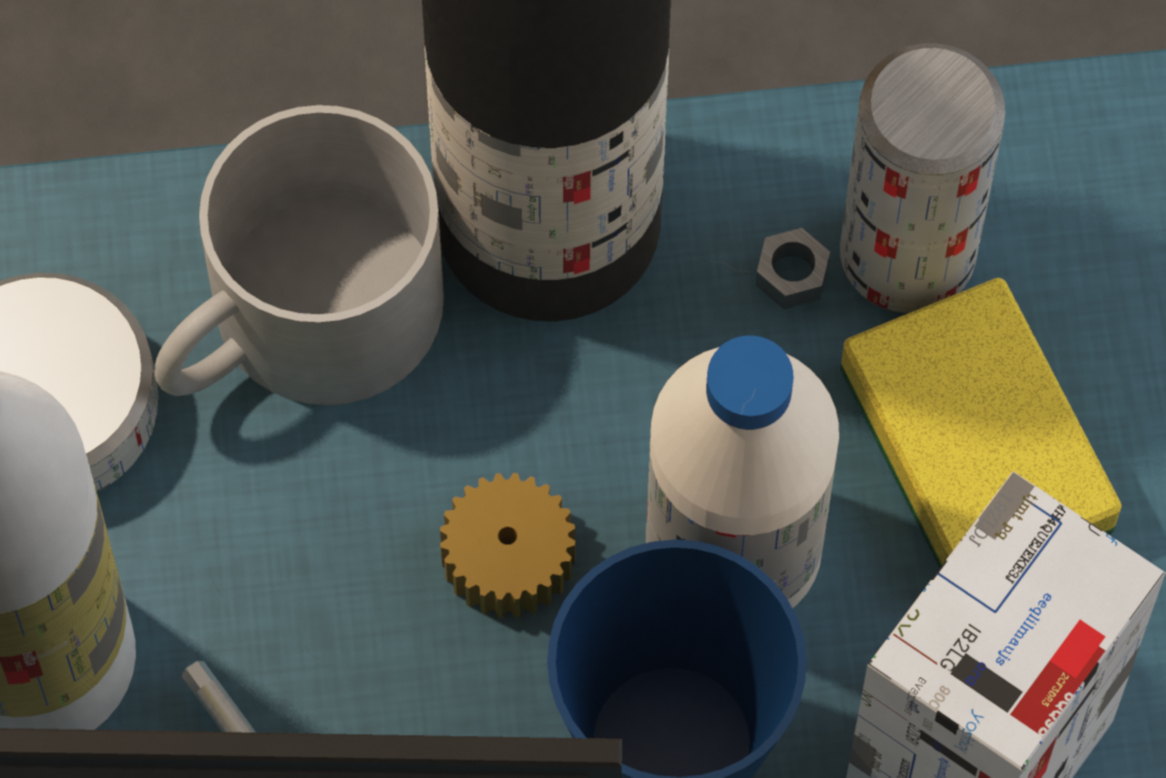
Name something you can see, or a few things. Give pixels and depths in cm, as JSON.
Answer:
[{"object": "cup", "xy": [679, 660], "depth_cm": 167.4}, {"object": "sponge", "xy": [971, 414], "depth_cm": 169.5}]

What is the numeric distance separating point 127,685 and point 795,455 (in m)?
0.280

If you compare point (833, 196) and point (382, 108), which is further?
point (382, 108)

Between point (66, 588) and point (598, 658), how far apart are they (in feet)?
0.694

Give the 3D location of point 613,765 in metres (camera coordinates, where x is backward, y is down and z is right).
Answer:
(-1.212, 0.102, 0.008)

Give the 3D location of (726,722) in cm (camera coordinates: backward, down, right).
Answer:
(-167.1, 12.4, 5.3)

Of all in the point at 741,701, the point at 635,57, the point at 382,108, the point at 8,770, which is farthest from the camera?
the point at 382,108

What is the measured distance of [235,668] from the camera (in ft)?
5.521

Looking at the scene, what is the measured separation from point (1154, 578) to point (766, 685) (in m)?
0.174

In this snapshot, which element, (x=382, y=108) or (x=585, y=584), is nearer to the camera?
(x=585, y=584)

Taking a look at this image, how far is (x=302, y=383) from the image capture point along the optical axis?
170.7cm

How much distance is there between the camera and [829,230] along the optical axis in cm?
175.3

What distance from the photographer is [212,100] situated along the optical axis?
2530mm

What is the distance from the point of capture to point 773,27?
2548 mm

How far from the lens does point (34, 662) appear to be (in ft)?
5.194

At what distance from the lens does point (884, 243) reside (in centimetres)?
168.3

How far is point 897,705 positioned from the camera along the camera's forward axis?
1526mm

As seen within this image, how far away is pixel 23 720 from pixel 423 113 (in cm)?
93.9
